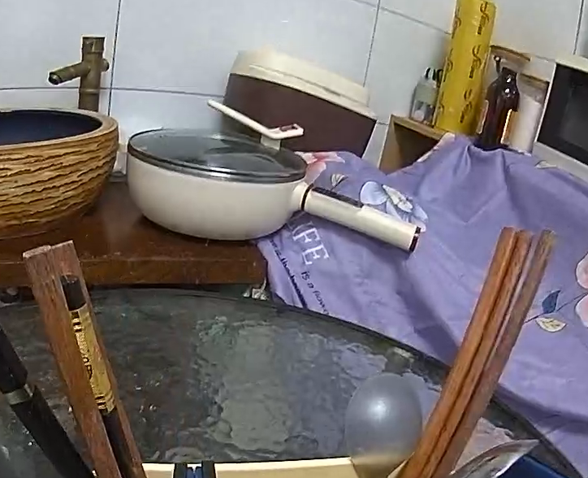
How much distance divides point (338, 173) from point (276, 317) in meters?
0.340

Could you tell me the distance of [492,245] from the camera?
2.871 feet

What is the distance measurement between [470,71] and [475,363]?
1065 mm

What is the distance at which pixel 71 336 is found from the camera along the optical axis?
11.9 cm

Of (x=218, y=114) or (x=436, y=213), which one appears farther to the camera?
(x=218, y=114)

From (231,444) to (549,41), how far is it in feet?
3.669

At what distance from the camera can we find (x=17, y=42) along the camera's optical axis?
85.2 cm

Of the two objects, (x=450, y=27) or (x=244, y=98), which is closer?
(x=244, y=98)

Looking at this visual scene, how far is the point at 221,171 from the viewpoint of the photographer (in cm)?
67.7

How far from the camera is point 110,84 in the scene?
0.973 meters

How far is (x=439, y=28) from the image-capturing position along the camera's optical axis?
1.231 metres

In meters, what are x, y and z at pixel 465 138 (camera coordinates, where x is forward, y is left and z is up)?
(1.065, -0.388, 0.236)

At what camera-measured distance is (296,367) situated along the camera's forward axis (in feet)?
1.649

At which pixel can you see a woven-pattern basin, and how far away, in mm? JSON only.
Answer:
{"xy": [3, 171], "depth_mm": 558}

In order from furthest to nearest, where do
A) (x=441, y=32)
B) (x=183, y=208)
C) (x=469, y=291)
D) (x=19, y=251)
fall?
(x=441, y=32), (x=469, y=291), (x=183, y=208), (x=19, y=251)

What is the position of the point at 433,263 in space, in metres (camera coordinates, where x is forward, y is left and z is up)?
(0.750, -0.215, -0.031)

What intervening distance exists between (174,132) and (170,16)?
33.5 centimetres

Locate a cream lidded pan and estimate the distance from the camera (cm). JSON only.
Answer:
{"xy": [214, 191], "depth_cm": 68.2}

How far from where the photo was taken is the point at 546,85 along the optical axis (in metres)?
0.952
